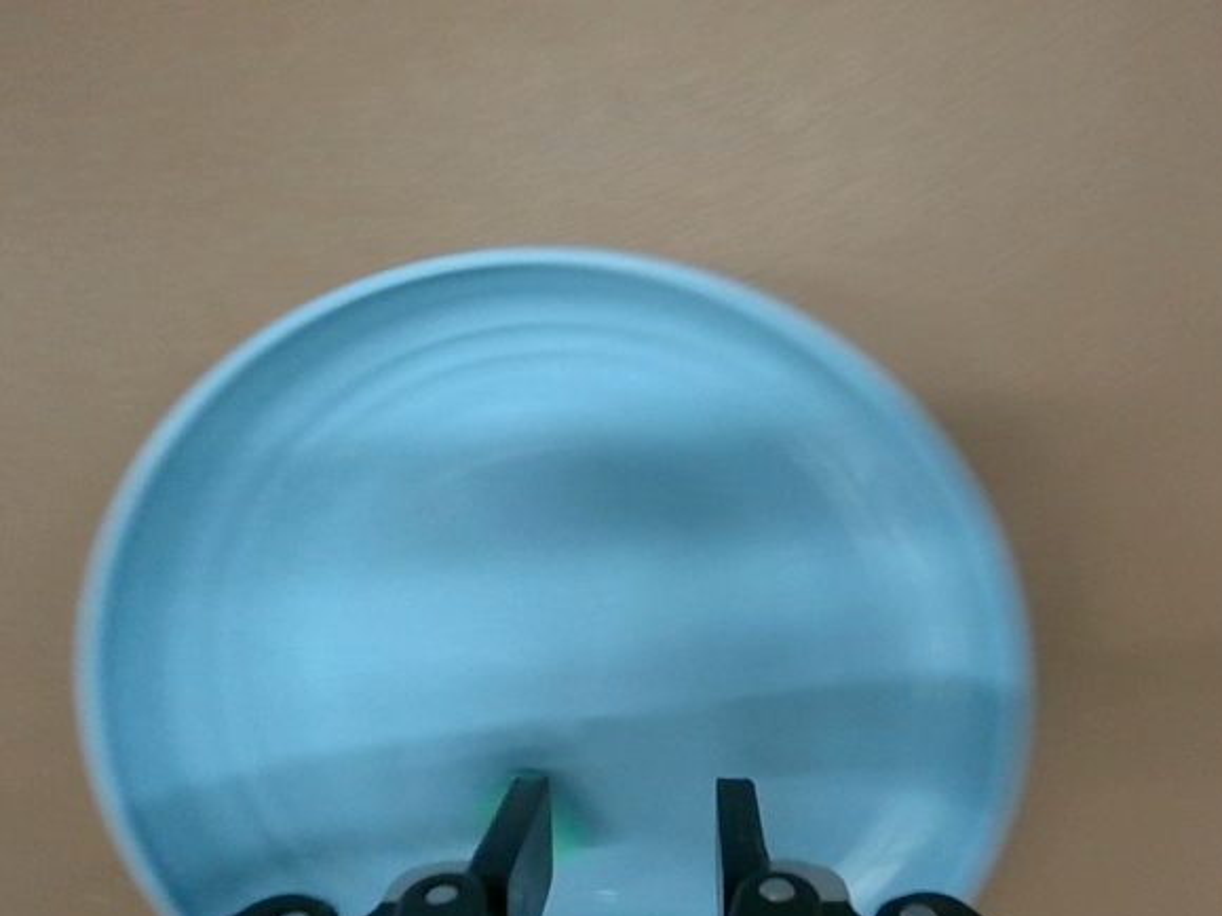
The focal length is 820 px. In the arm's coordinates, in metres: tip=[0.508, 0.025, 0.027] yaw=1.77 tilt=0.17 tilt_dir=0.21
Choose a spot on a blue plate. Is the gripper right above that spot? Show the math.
Blue plate: at (549, 486)
Where the gripper would land: (637, 754)
Gap right in the image ≈ -0.018 m
Gap up in the image ≈ 0.064 m
Image right, in the arm's axes = (cos(yaw), sin(yaw)) = (cos(1.77), sin(1.77)) = (-0.198, 0.980)
Image up, in the arm's axes = (-sin(yaw), cos(yaw)) = (-0.980, -0.198)
Move = gap right · image right + gap up · image up = -0.018 · (-0.198, 0.980) + 0.064 · (-0.980, -0.198) = (-0.059, -0.030) m
Target = tip + move = (0.508, 0.025) + (-0.059, -0.030) = (0.449, -0.005) m
Distance to move = √((-0.059)² + (-0.030)²) = 0.066 m
Lined up (within 0.02 m)? 0.066 ≥ 0.02, so no
